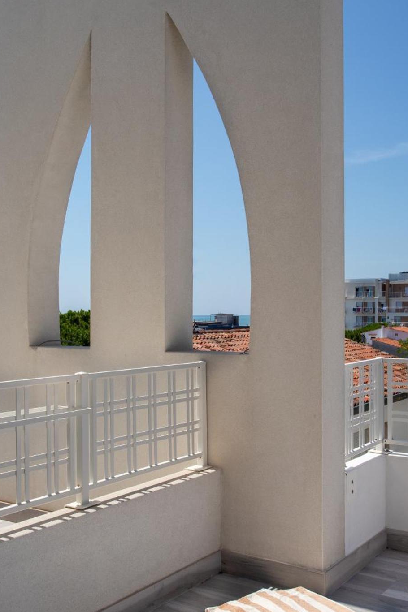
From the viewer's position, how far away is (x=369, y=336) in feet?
92.9

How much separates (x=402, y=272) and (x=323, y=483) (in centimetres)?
5662

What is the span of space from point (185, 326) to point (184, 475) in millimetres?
1107

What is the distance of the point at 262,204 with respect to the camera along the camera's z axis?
4184 mm

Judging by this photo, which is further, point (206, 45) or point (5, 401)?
point (5, 401)

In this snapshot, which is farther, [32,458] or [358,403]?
[358,403]

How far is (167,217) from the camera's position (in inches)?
183

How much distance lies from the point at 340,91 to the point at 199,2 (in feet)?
3.94

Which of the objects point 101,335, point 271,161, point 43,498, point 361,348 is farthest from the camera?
point 361,348

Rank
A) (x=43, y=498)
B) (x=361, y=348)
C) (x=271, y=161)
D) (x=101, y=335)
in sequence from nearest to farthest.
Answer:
(x=43, y=498)
(x=271, y=161)
(x=101, y=335)
(x=361, y=348)

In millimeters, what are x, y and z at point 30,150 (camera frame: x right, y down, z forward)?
(-1488, -1336, 5591)

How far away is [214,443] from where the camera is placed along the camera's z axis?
4.46m

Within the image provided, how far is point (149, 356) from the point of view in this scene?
4.76 meters

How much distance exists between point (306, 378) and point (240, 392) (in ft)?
1.72

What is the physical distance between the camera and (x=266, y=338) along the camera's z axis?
4172 mm

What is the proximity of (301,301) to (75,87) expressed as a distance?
2.80m

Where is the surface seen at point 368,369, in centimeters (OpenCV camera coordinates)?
(129, 50, 503)

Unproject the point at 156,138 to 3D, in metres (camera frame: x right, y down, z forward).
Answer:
(-0.34, -1.22, 4.70)

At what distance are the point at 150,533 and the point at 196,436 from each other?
0.79 metres

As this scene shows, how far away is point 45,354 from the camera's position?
5476mm

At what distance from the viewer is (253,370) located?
4.25m

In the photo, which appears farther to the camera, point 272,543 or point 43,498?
point 272,543

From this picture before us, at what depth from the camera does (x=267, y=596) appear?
3085mm
